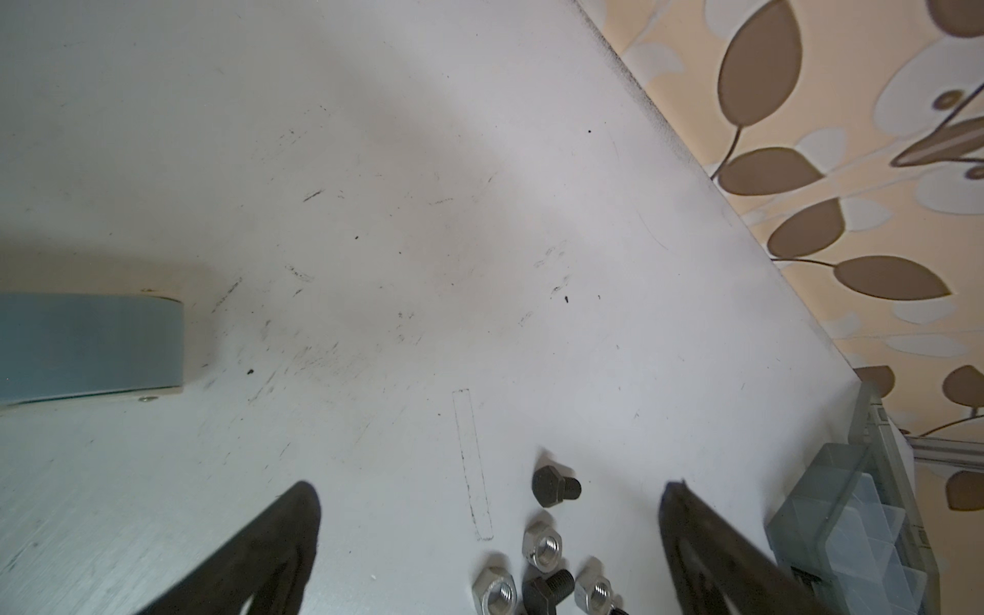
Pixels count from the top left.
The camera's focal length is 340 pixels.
1. How far into the scene is the black bolt at 555,488, counting from the camera? [centimeters]
23 centimetres.
2. I'd like the distance from the camera to the silver nut at 493,590. [centimeters]
21 centimetres.
3. Set the gripper width for the black bolt at 555,488: how wide is it? [centimeters]
3 centimetres.
